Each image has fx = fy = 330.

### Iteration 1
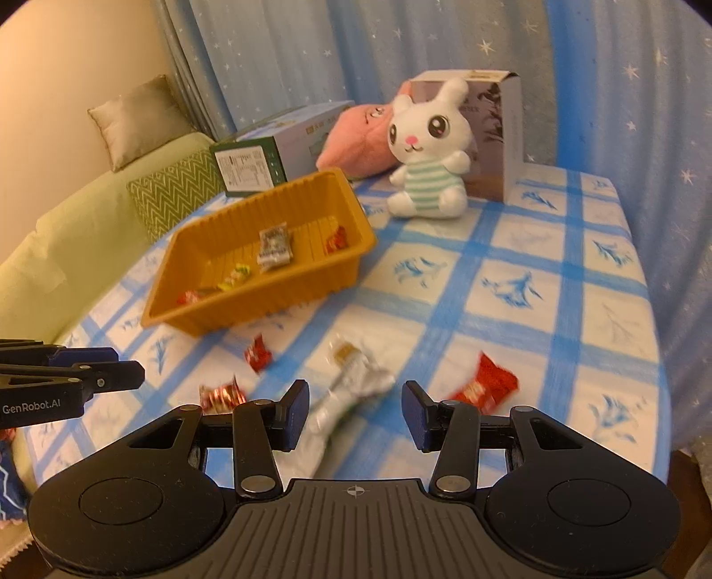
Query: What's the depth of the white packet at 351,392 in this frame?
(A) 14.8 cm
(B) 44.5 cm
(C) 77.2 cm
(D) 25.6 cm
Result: (D) 25.6 cm
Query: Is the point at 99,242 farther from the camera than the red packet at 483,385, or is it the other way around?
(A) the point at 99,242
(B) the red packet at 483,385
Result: (A) the point at 99,242

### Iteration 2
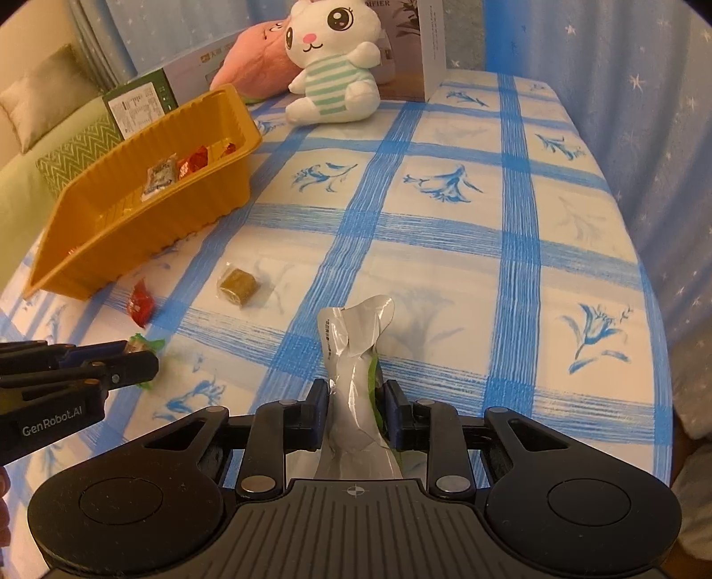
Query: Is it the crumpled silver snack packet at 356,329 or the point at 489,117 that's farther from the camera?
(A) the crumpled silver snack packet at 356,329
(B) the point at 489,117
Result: (B) the point at 489,117
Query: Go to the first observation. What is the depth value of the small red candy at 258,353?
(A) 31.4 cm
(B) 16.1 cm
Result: (A) 31.4 cm
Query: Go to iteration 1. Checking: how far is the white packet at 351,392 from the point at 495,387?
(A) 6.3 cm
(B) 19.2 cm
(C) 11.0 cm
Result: (C) 11.0 cm
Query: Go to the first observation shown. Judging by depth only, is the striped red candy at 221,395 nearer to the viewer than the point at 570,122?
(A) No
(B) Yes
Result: (B) Yes
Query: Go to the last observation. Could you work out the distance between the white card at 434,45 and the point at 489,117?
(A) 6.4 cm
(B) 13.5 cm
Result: (B) 13.5 cm
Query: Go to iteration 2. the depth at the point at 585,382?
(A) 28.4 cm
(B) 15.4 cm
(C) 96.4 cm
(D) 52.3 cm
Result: (B) 15.4 cm
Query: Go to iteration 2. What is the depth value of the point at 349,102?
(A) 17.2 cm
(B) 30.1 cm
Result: (B) 30.1 cm
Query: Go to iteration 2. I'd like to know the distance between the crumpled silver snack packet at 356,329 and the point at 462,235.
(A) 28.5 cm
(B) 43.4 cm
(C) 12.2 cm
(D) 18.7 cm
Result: (C) 12.2 cm
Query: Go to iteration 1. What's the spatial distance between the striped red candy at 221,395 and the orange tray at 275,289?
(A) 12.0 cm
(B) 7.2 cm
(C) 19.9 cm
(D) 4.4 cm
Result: (A) 12.0 cm
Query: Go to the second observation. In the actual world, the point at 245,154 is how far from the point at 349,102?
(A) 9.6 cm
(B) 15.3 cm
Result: (B) 15.3 cm
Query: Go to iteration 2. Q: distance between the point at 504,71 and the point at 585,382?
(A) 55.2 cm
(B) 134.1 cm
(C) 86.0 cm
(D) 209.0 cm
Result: (A) 55.2 cm
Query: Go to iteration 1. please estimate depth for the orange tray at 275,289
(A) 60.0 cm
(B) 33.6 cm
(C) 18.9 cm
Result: (B) 33.6 cm
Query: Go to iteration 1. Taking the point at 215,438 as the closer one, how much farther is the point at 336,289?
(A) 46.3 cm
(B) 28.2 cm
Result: (B) 28.2 cm
